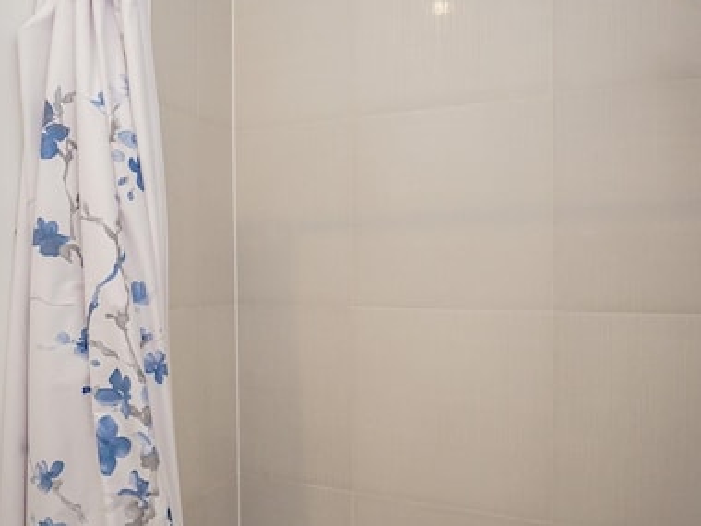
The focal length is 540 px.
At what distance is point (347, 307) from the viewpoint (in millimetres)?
1457

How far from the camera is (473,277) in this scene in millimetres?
1341

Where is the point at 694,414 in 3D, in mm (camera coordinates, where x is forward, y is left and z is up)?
(1181, -724, -323)

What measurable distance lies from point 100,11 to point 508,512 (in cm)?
137

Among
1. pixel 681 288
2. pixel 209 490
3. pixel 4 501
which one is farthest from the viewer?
pixel 209 490

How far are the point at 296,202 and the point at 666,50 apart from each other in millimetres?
914

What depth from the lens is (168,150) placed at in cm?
134

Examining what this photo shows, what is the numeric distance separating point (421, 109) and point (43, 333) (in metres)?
1.00

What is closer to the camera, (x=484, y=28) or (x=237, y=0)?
(x=484, y=28)

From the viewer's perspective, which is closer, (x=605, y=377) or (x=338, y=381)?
(x=605, y=377)

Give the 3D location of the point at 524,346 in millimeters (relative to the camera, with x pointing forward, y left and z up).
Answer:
(1297, -407, -198)

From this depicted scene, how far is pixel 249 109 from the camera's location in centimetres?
157

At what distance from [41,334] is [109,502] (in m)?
0.31

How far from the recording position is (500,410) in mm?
1312

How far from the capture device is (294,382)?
1.51 m

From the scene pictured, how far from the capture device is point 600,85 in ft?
4.11

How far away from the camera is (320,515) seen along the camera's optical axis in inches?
58.4

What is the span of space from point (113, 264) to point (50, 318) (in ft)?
0.48

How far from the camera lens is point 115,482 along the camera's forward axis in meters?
0.87

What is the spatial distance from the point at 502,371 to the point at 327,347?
0.46m

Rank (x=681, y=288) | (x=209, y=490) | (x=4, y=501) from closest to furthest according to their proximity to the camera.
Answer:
(x=4, y=501) → (x=681, y=288) → (x=209, y=490)

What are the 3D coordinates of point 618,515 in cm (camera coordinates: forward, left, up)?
(122, -60, -57)

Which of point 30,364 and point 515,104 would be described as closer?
point 30,364
